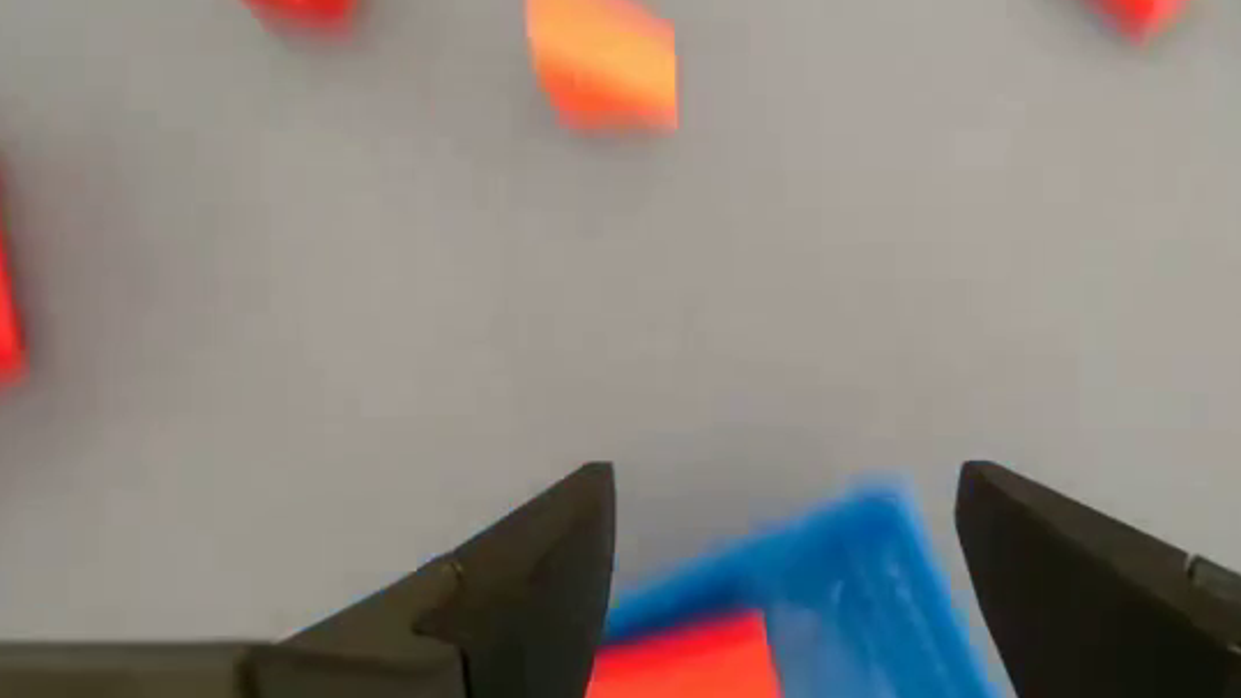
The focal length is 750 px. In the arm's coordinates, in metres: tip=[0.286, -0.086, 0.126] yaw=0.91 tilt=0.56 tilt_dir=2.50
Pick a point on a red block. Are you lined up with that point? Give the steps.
Red block: pixel (675, 687)
Spot straight below the gripper: (752, 503)
Error right in the picture ~ -0.022 m
Error up in the picture ~ -0.047 m
Picture right, in the arm's axes = (cos(yaw), sin(yaw)) = (cos(0.91), sin(0.91)) = (0.614, 0.790)
Picture up, in the arm's axes = (-sin(yaw), cos(yaw)) = (-0.790, 0.614)
Move = error right * picture right + error up * picture up = -0.022 * (0.614, 0.790) + (-0.047) * (-0.790, 0.614) = (0.024, -0.046) m
Goal = tip + move = (0.286, -0.086) + (0.024, -0.046) = (0.310, -0.132) m
Length of the move = sqrt(0.024**2 + (-0.046)**2) = 0.052 m
Lined up (within 0.02 m)? 0.052 >= 0.02, so no
